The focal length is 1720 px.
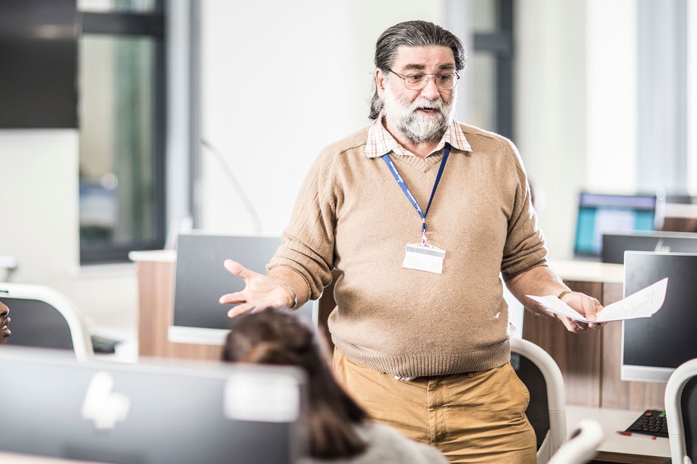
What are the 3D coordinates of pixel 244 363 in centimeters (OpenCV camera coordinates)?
(-14, 18, 237)

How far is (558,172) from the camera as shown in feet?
44.8

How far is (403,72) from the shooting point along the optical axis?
415 centimetres

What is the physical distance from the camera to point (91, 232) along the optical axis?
10.5 metres

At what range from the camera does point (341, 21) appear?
1074 centimetres

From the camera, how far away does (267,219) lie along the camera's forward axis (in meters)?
10.6

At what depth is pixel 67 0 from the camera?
9.00m

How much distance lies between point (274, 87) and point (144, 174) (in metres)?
1.12

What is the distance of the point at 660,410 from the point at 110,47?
241 inches

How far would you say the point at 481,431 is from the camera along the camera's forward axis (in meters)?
3.90

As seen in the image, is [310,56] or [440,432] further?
[310,56]

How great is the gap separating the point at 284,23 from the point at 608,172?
416cm

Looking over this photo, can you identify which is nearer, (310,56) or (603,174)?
(310,56)

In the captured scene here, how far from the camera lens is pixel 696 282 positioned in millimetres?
4737

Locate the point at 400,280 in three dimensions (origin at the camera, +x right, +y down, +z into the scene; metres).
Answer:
(0.12, 0.11, 3.92)

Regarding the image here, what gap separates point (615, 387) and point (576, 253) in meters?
4.97

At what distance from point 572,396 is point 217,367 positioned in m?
3.70

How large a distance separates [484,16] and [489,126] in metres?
0.90

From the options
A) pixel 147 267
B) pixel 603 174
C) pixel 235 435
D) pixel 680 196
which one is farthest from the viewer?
pixel 603 174

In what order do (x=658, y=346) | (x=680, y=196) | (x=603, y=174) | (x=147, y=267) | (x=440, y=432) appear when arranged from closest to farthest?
(x=440, y=432), (x=658, y=346), (x=147, y=267), (x=680, y=196), (x=603, y=174)

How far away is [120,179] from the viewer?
10.8 metres

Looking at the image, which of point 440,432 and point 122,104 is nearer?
point 440,432

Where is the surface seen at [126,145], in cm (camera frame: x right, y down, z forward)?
(-140, -55, 1084)
